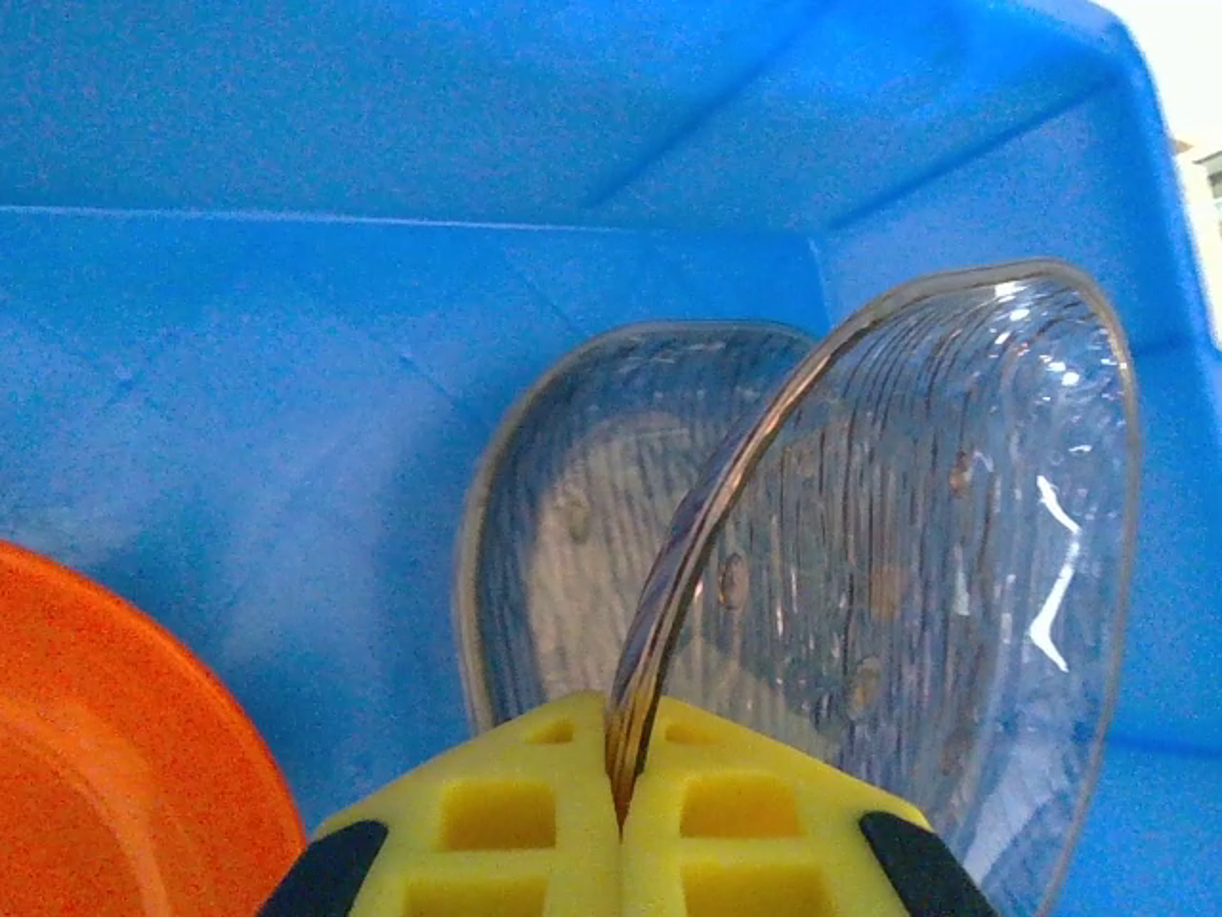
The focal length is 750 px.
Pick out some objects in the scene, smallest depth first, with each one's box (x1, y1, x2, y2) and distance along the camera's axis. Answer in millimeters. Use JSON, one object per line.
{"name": "orange bowl", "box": [0, 543, 304, 917], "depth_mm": 109}
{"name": "blue plastic bin", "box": [0, 0, 1222, 915], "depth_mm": 143}

